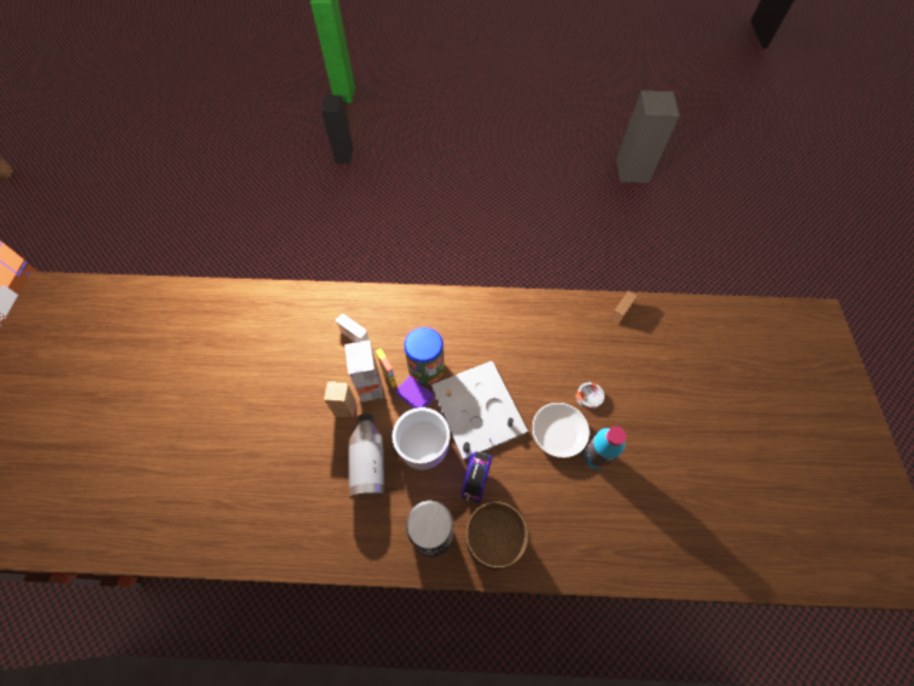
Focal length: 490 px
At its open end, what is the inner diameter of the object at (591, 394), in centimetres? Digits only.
4.3

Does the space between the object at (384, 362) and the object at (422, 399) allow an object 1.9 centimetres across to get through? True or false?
False.

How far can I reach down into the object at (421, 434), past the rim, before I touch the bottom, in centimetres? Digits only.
5.4

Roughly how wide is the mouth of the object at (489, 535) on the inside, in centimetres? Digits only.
9.6

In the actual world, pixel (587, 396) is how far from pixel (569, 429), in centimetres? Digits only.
8.3

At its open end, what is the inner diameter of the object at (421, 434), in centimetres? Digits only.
9.3

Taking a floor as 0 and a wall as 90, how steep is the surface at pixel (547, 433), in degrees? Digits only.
2

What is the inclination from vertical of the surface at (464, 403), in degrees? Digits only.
89

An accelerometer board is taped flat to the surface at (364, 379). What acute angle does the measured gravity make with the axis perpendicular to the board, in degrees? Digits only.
90

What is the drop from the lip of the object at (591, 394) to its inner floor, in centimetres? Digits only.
1.2

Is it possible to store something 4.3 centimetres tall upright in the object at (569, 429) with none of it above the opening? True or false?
False.

